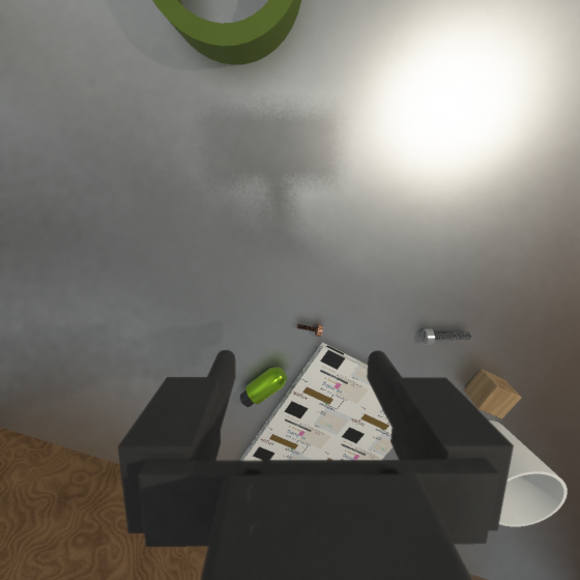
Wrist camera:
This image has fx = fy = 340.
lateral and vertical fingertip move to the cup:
Right by 247 mm / down by 209 mm.
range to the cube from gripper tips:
260 mm.
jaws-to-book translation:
Right by 36 mm / down by 140 mm / forward by 168 mm.
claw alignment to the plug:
Left by 29 mm / down by 94 mm.
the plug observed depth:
334 mm.
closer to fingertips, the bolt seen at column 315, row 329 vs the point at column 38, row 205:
The bolt seen at column 315, row 329.
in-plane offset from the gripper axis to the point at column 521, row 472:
Right by 209 mm / down by 158 mm.
